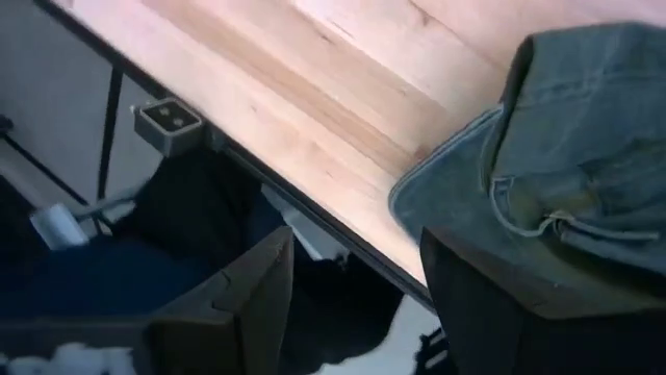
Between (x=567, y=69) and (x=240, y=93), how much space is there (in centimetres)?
25.4

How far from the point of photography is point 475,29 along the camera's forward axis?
0.227 metres

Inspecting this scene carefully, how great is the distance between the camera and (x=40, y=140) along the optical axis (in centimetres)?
211.3

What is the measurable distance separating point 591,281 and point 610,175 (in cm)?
7.7

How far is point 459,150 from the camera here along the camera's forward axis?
0.230m

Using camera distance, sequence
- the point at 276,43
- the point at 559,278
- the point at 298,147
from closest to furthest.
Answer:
1. the point at 559,278
2. the point at 276,43
3. the point at 298,147

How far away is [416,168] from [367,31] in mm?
109

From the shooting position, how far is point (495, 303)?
0.219 feet

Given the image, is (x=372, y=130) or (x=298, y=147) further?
(x=298, y=147)

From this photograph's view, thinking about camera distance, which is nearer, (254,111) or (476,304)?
(476,304)

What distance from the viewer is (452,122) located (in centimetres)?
25.6

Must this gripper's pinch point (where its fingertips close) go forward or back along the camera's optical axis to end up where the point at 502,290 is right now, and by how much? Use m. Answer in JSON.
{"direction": "back", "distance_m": 0.044}

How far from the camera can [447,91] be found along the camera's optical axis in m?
0.249

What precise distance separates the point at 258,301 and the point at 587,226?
251mm

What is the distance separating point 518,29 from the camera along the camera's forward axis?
21.7cm

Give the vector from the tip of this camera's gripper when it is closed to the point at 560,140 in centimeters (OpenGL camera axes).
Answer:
(13.4, 4.7, -10.4)

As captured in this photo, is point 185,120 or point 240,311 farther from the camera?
point 185,120

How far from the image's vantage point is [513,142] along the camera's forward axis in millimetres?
217

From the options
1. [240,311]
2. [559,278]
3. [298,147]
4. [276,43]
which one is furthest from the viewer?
[298,147]

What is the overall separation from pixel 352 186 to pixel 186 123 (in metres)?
0.167

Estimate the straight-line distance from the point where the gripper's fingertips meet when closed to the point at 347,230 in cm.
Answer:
23.3

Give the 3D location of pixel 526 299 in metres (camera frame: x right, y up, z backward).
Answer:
(0.036, -0.021, -0.062)

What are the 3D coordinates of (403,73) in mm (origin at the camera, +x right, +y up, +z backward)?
(54, 85, -257)

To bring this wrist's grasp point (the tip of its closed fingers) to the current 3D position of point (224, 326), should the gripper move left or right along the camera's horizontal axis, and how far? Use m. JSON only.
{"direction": "left", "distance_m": 0.028}

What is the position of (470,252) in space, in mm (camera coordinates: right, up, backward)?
(35, -17, -84)

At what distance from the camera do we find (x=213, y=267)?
53.0 cm

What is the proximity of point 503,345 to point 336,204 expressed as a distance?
0.265m
